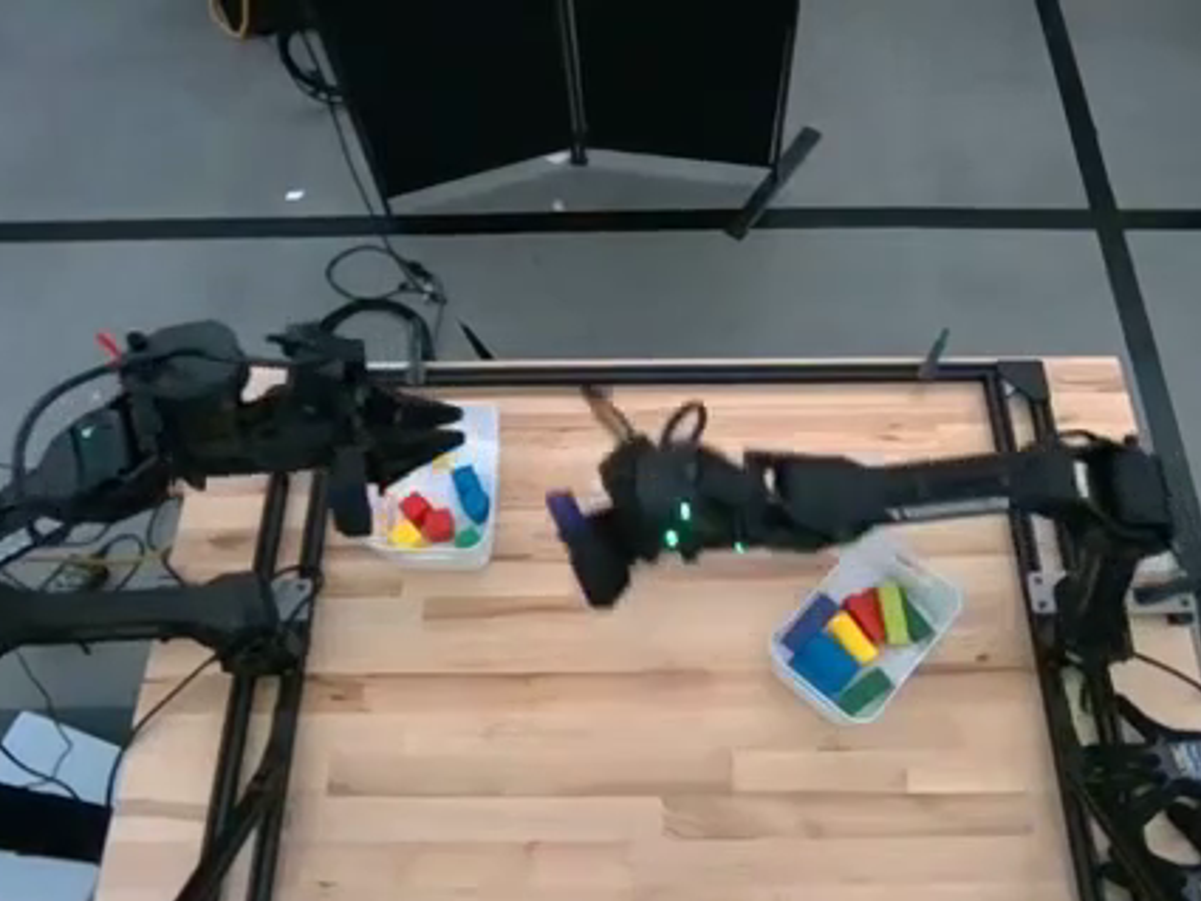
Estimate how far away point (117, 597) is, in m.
0.837
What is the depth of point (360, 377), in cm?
74.9
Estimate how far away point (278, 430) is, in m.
0.659
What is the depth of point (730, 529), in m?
0.745
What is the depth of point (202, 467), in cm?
66.0
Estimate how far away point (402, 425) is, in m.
0.732
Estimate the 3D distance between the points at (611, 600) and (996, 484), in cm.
32.0
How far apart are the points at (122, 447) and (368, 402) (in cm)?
17.4
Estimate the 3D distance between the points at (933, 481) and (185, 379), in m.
0.535
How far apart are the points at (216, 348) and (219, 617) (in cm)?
39.0
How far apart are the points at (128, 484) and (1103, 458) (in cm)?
73.0
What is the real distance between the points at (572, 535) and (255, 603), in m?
0.343
